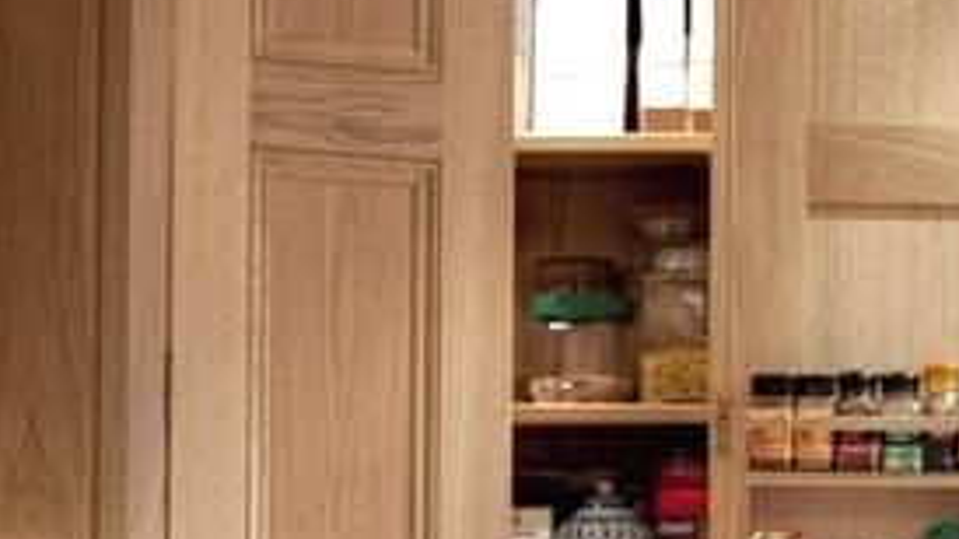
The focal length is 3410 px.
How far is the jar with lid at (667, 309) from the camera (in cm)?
409.4
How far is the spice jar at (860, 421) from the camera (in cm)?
369.3
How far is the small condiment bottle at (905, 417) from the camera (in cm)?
368.9
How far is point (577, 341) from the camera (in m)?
4.07
